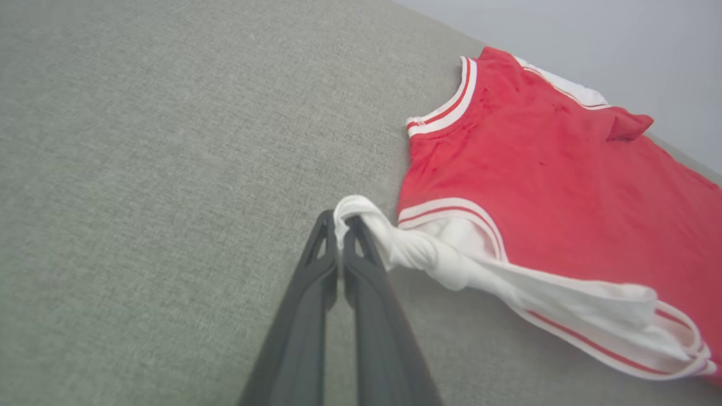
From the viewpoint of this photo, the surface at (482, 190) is 20.2 cm away.
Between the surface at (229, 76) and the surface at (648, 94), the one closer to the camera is the surface at (229, 76).
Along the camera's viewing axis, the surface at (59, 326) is 11.0 cm out.
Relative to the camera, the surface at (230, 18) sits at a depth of 23.9 cm.
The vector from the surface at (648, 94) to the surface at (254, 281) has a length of 76.7 cm.
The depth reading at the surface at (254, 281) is 13.9 cm.
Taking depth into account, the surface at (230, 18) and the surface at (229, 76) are 8.0 cm apart.
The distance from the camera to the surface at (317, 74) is 22.7 cm.
